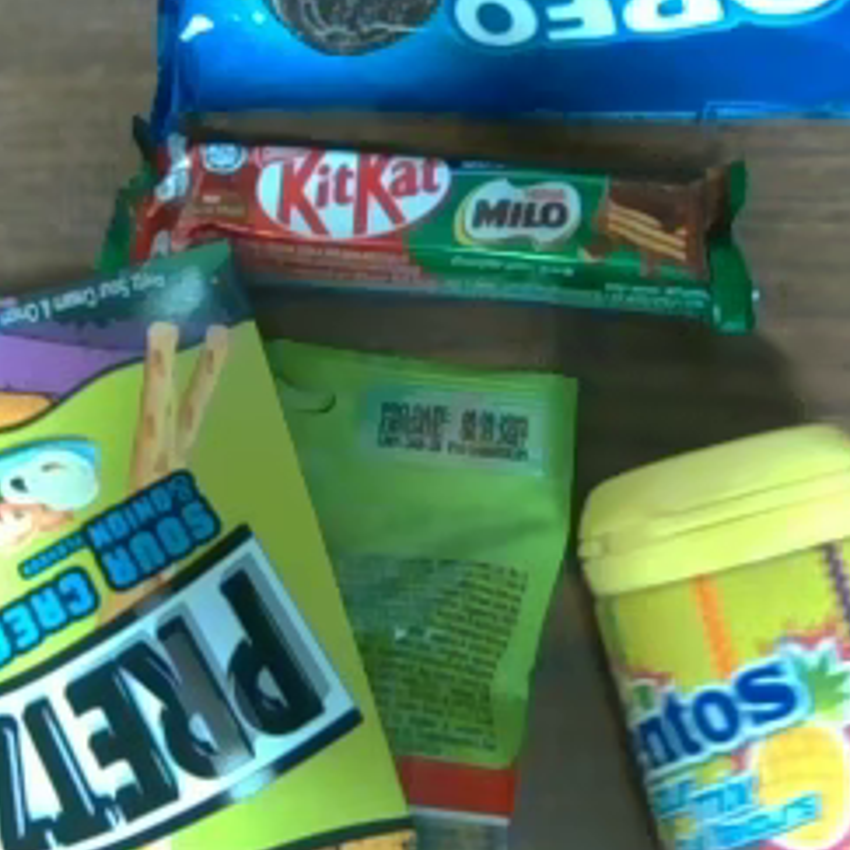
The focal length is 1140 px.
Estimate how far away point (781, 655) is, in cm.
18.4
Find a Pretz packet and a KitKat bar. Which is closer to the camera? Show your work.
Pretz packet: pixel (141, 764), depth ≈ 18.4 cm
KitKat bar: pixel (334, 218), depth ≈ 24.0 cm
Compare the depths: 18.4 < 24.0
Answer: Pretz packet
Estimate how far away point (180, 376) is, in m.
0.219
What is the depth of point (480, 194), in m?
0.242
